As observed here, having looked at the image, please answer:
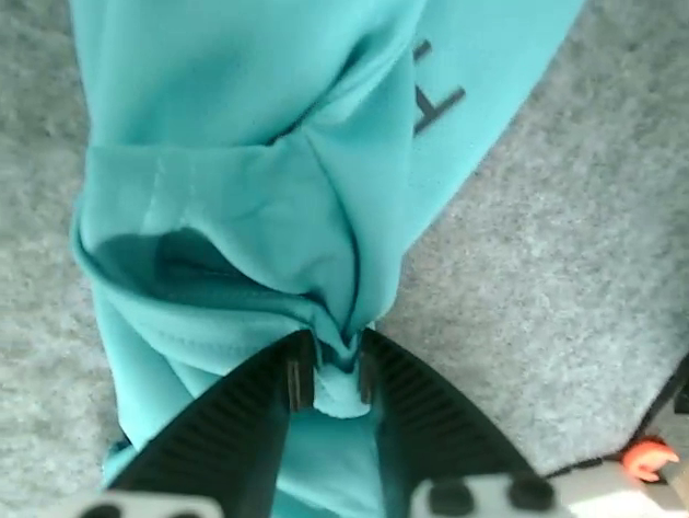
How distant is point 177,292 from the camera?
13.1cm

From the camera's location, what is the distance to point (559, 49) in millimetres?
129

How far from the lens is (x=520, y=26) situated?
0.112m

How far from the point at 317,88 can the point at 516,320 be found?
0.364ft

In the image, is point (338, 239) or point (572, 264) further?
point (572, 264)

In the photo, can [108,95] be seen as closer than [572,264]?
Yes

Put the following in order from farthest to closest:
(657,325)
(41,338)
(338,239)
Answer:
(657,325) → (41,338) → (338,239)

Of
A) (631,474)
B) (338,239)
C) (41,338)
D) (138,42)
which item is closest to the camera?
(138,42)

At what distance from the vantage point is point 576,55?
0.130 metres

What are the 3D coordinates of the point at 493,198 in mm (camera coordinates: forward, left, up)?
(150, -45, 18)

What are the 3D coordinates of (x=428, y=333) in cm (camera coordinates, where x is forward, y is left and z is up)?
(17.5, -3.0, -2.6)

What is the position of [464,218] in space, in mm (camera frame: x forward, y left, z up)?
(152, -37, 12)

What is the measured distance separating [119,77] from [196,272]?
5.1 cm

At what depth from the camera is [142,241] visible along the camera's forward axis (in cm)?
12.2

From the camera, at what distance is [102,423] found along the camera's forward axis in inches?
7.16

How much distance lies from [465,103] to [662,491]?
0.726 feet

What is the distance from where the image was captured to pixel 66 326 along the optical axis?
0.519 feet

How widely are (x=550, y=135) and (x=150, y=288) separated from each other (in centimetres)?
11.8

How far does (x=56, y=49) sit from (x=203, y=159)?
43mm

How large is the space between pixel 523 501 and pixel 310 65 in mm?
91

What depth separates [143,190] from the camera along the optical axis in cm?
11.7

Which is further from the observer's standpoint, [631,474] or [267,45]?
[631,474]

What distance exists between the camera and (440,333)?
17.6cm
